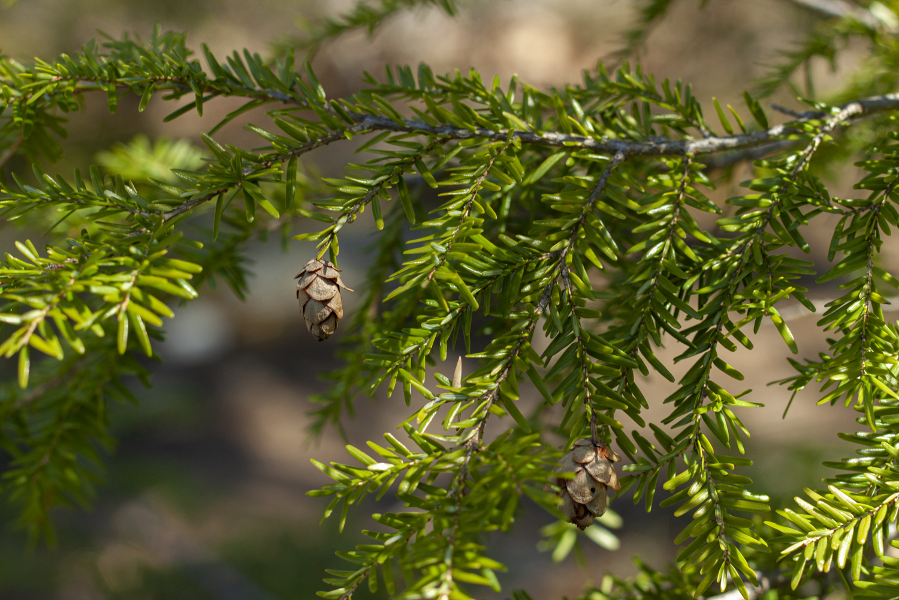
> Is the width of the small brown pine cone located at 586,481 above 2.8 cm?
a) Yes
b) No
b) No
